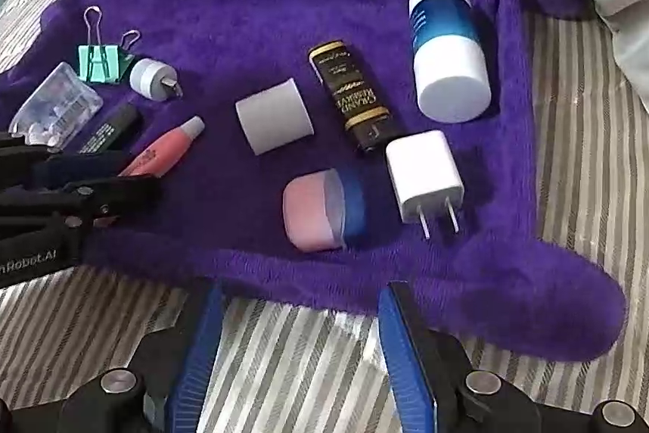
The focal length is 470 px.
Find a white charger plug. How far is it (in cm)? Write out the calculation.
Position in the image: (427, 183)
Endpoints: (395, 194), (460, 177)
Size in the image = √((460 − 395)² + (194 − 177)²) = 67 px
True size ≈ 2.7 cm
Distance = focal length × true size / size in the image = 470 × 2.7 / 67 = 18.9 cm
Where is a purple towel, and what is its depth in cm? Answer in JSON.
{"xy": [238, 26], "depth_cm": 29.8}
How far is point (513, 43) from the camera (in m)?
0.204
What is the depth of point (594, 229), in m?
0.181
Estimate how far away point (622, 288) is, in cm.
16.4
